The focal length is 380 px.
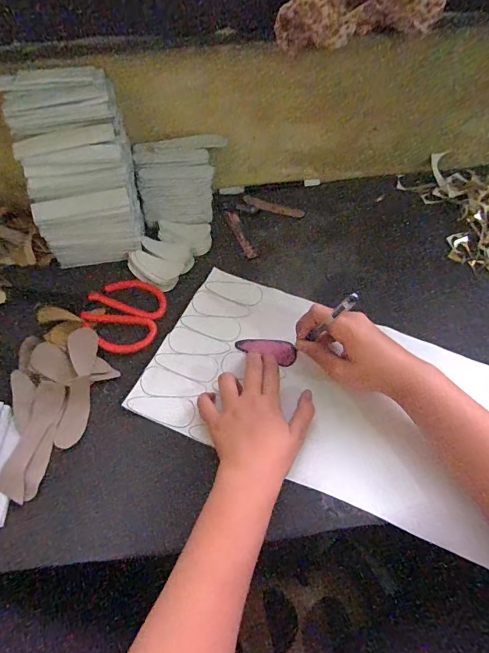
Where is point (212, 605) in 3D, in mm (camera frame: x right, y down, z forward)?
(-25, 215, 285)

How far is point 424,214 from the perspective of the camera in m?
0.536

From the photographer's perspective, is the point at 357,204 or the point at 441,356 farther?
the point at 357,204

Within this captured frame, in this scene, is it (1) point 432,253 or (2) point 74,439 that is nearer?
(2) point 74,439

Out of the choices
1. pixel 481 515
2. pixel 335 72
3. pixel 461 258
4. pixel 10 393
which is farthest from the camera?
pixel 461 258

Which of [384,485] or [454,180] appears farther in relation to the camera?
[454,180]

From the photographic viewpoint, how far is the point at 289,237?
52.7cm

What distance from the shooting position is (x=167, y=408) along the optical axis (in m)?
0.404

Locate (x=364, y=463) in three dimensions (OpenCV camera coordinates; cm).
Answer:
(12.1, 13.9, 38.9)

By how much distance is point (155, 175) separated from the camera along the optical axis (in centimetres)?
47.5

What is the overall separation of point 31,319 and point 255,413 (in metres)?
0.293

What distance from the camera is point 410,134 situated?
53.6 centimetres

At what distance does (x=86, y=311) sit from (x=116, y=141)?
0.192 meters

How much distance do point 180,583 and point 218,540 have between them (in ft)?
0.140

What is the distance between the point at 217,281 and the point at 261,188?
0.561ft

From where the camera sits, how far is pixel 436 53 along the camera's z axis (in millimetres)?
463

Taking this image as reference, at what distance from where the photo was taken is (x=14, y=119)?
0.388 meters

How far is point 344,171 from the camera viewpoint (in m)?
0.560

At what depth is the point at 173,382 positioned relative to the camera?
41.7 cm

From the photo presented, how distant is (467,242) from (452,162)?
134 millimetres

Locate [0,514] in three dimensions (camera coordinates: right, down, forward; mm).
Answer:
(-231, 178, 345)

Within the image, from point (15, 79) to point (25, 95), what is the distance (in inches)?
0.68

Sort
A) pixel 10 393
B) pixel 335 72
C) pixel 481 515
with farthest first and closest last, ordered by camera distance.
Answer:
pixel 335 72
pixel 10 393
pixel 481 515
